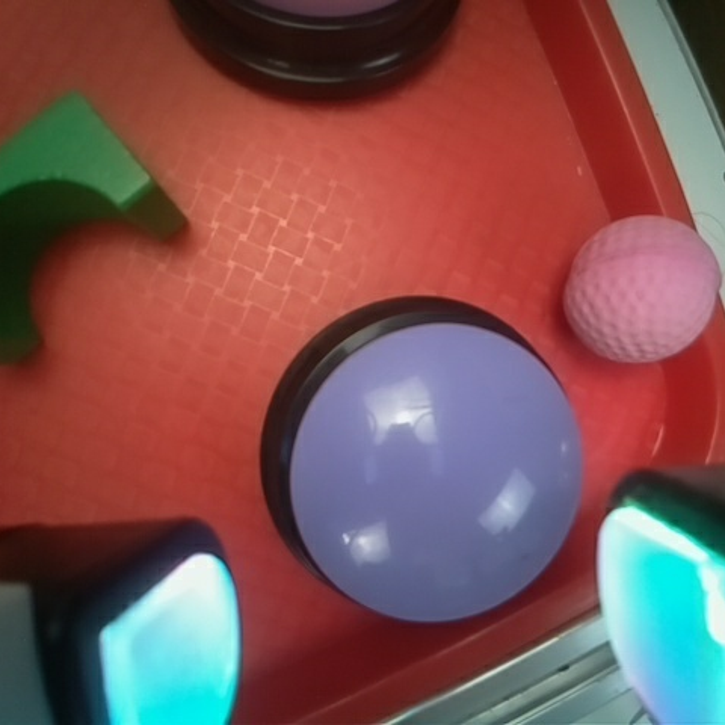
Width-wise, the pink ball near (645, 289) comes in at 39 millimeters.
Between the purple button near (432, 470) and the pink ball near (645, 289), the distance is 70 millimeters.
